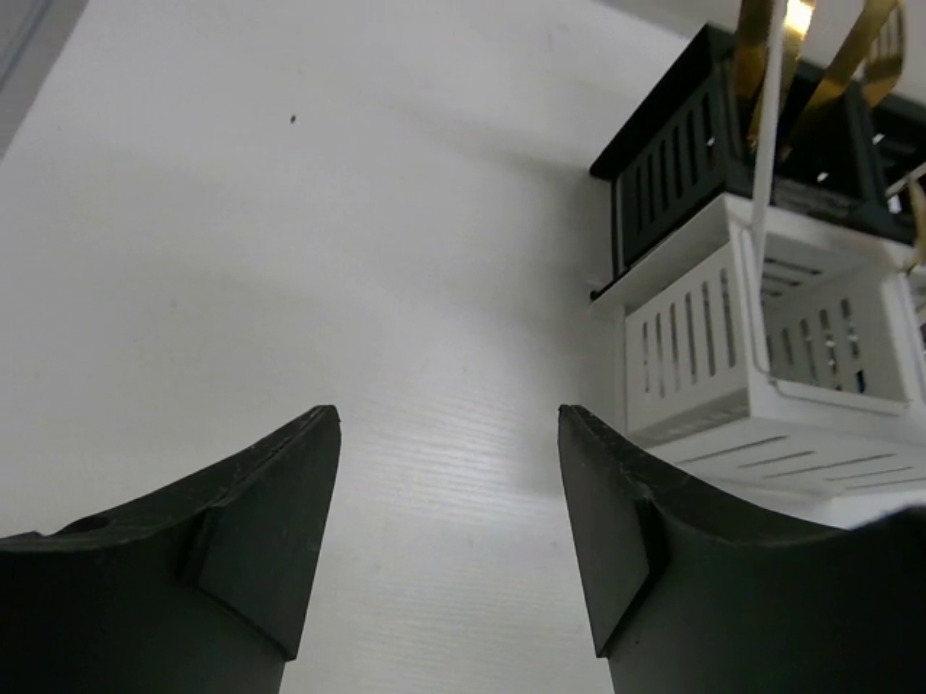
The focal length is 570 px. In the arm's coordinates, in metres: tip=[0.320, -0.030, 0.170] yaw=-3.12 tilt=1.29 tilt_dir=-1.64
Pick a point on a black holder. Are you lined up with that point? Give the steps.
Black holder: at (666, 159)
Where the gripper would land, going straight down: (365, 497)
Error right in the picture ≈ 0.151 m
Error up in the picture ≈ 0.189 m
Picture right, in the arm's axes = (cos(yaw), sin(yaw)) = (cos(-3.12), sin(-3.12)) = (-1.000, -0.022)
Picture up, in the arm's axes = (-sin(yaw), cos(yaw)) = (0.022, -1.000)
Move = error right × picture right + error up × picture up = 0.151 × (-1.000, -0.022) + 0.189 × (0.022, -1.000) = (-0.147, -0.192) m
Target = tip + move = (0.320, -0.030) + (-0.147, -0.192) = (0.173, -0.222) m
Distance to move = √((-0.147)² + (-0.192)²) = 0.242 m
Lined up (within 0.02 m)? 0.242 ≥ 0.02, so no
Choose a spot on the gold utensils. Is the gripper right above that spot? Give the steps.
Gold utensils: at (847, 73)
Where the gripper would land, going straight down: (365, 497)
Error right in the picture ≈ 0.223 m
Error up in the picture ≈ 0.211 m
Picture right, in the arm's axes = (cos(yaw), sin(yaw)) = (cos(-3.12), sin(-3.12)) = (-1.000, -0.022)
Picture up, in the arm's axes = (-sin(yaw), cos(yaw)) = (0.022, -1.000)
Move = error right × picture right + error up × picture up = 0.223 × (-1.000, -0.022) + 0.211 × (0.022, -1.000) = (-0.218, -0.216) m
Target = tip + move = (0.320, -0.030) + (-0.218, -0.216) = (0.102, -0.246) m
Distance to move = √((-0.218)² + (-0.216)²) = 0.307 m
Lined up (within 0.02 m)? 0.307 ≥ 0.02, so no
